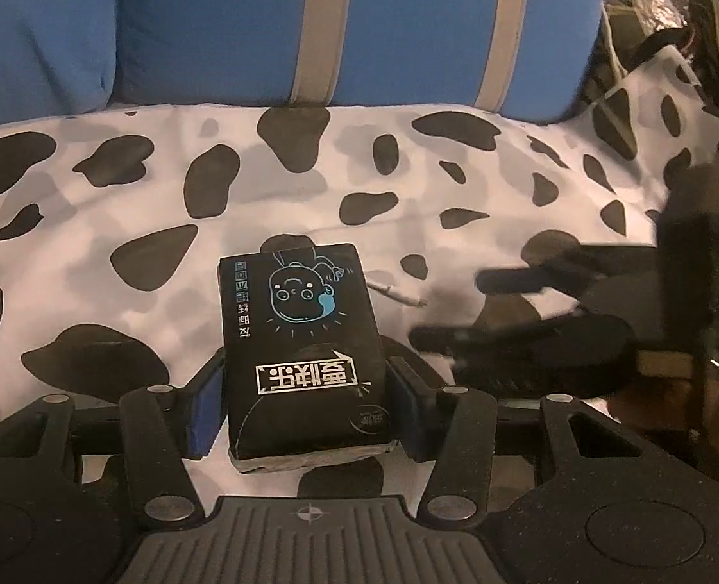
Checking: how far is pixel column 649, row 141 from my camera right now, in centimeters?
52.9
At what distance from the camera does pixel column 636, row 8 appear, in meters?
0.503
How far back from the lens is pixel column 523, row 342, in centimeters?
22.2
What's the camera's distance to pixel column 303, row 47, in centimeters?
40.5
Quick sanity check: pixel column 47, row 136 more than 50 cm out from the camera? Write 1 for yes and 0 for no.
0
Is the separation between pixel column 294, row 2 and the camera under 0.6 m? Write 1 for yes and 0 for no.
1
